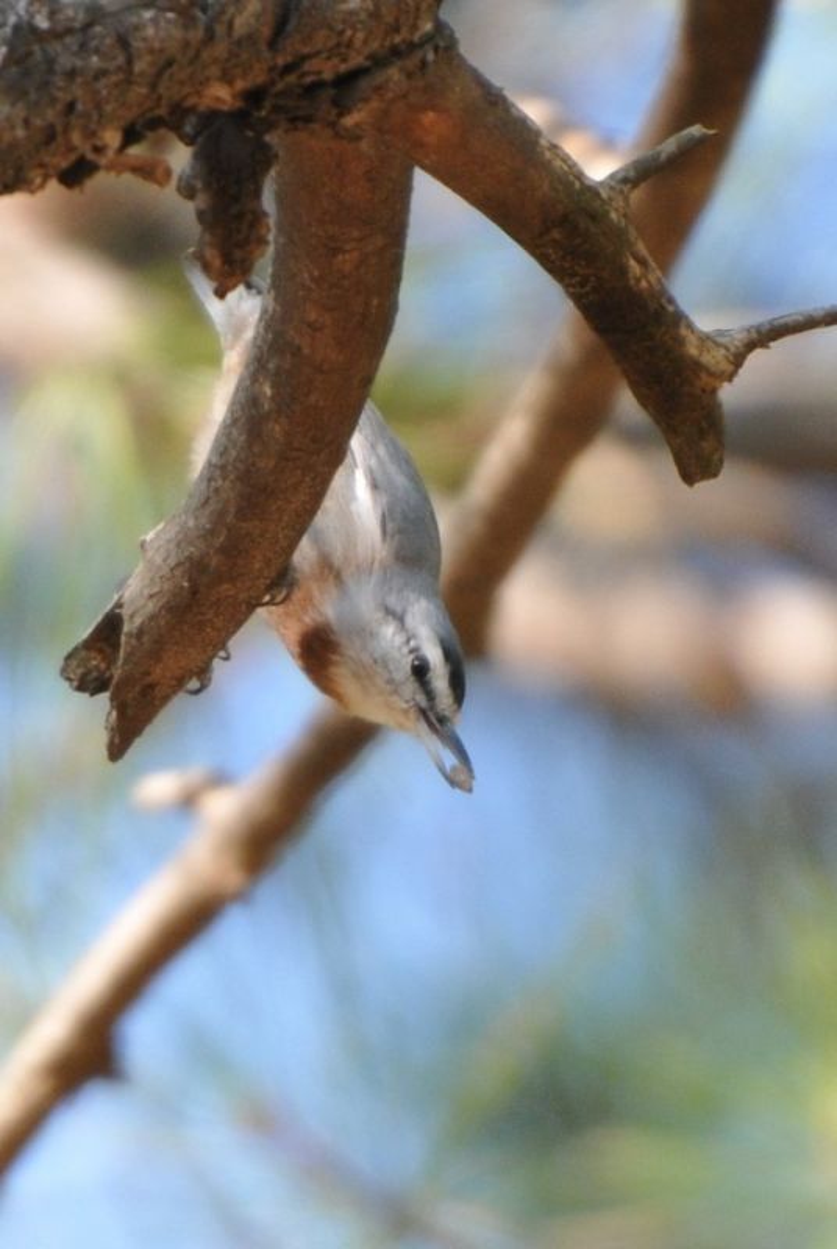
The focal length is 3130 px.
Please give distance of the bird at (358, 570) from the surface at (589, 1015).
Looks like 18.1 centimetres.
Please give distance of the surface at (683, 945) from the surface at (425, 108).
Looks like 37.1 centimetres.
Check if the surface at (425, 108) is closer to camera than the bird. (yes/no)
yes
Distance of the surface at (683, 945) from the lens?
It's 74.9 centimetres away.
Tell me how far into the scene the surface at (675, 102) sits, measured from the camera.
Close to 64.7 centimetres.
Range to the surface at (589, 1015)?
About 75.4 centimetres.
